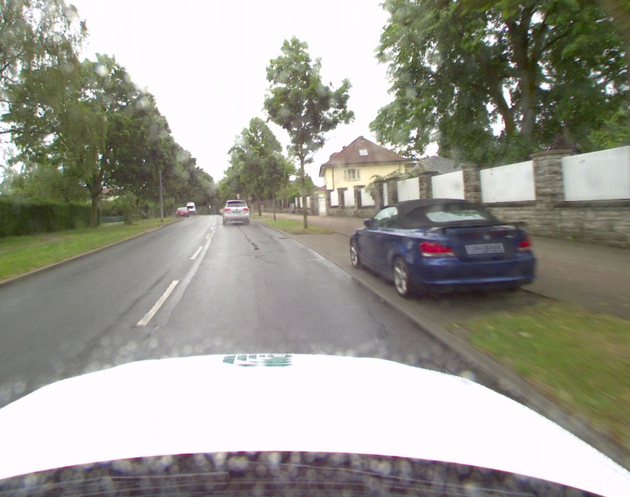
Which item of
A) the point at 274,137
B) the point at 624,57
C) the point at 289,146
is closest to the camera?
the point at 624,57

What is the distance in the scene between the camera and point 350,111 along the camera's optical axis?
62.6 ft

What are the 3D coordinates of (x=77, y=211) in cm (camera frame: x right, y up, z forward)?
(-2072, 308, 3411)

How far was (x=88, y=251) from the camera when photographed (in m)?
11.7

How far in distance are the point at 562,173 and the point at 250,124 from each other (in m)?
32.8

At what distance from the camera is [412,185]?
1974 cm

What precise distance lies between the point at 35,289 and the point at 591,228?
37.4 ft

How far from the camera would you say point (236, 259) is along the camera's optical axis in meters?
10.8

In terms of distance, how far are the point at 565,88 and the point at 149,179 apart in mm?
23951

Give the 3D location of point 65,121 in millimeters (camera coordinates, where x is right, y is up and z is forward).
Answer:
(-10750, 5315, 16344)

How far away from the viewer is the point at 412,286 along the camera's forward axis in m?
6.36

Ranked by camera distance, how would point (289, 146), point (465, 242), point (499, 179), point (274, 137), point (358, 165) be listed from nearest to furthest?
point (465, 242)
point (499, 179)
point (289, 146)
point (274, 137)
point (358, 165)

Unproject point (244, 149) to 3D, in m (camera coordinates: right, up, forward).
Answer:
(-6.83, 9.32, 39.11)

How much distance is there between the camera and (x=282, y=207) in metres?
59.3

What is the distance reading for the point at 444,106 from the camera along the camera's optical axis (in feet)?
74.7

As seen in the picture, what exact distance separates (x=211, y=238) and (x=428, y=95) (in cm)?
1375

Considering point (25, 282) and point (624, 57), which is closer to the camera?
point (624, 57)

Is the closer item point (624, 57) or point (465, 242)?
point (624, 57)

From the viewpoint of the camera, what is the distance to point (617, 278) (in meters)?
7.05

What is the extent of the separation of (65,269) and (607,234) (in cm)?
1178

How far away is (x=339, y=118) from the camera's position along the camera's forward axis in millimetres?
19895

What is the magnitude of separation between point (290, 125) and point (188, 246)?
27.1 ft

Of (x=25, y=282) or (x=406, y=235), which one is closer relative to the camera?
(x=406, y=235)
